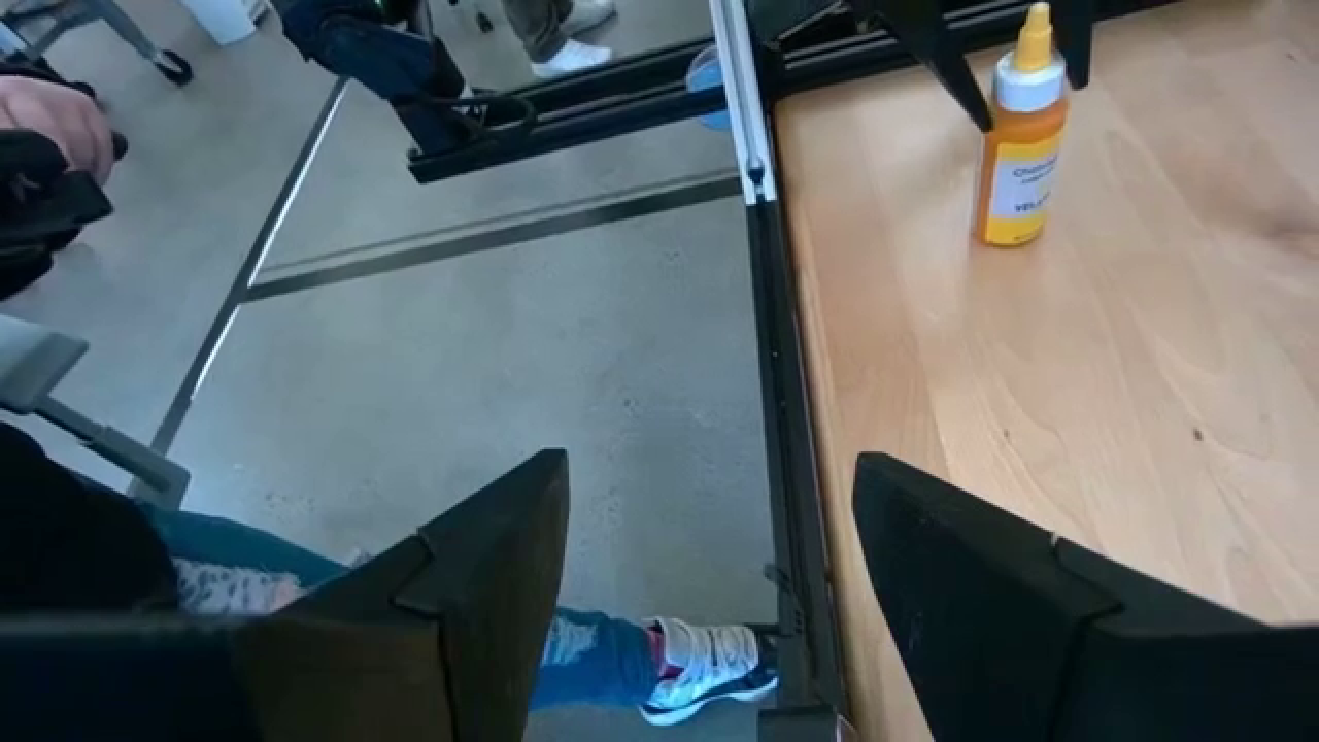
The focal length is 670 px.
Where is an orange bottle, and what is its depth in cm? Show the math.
Pixel: (1019, 155)
Edge pixels: (995, 120), (1062, 131)
Size in the image = sqrt((1062 - 995)**2 + (131 - 120)**2) = 68 px
Real size ~ 3.1 cm
Depth = focal length * real size / size in the image = 670 * 3.1 / 68 = 30.5 cm
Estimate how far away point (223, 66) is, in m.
3.403
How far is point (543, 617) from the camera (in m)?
0.090
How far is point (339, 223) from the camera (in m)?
2.201
